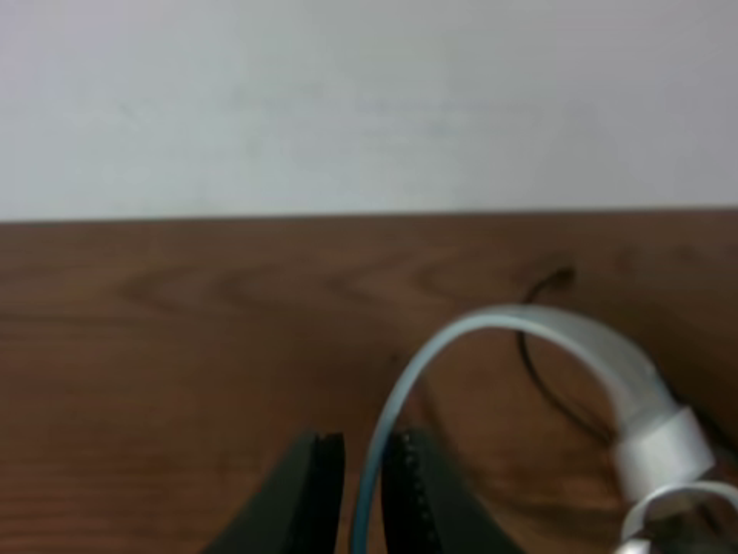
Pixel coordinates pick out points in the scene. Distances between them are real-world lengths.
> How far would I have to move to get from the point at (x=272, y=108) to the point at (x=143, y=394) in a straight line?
27.9 centimetres
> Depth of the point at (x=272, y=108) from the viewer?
46.6 centimetres
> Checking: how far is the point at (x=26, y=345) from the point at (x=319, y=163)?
31.9 centimetres
